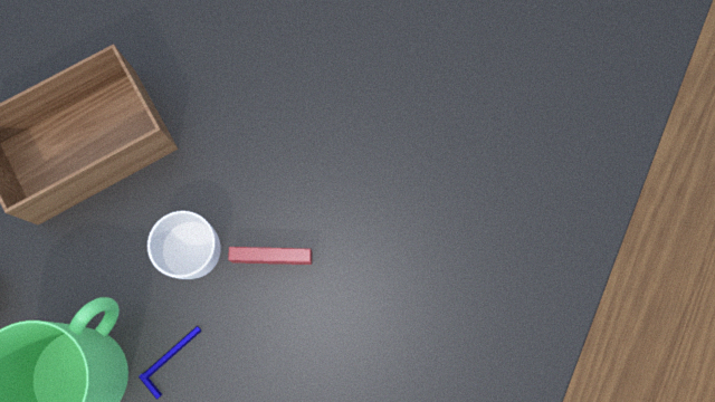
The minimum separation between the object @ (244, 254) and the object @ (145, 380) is 5.7 cm.
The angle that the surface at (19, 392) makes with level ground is 87°.
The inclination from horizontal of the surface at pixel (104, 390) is 89°.
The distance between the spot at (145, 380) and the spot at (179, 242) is 11.1 cm.
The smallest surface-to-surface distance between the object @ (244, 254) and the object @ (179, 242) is 0.9 cm.
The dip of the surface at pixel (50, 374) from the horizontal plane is 0°.
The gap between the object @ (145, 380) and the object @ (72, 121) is 14.0 cm.
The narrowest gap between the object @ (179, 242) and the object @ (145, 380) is 3.8 cm.
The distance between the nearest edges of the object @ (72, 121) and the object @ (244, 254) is 10.0 cm.
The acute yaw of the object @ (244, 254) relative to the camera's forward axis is 88°.
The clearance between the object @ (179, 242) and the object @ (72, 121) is 5.7 cm.
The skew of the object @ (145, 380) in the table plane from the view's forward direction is 48°.
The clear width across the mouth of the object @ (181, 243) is 4.9 cm.
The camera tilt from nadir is 12°.
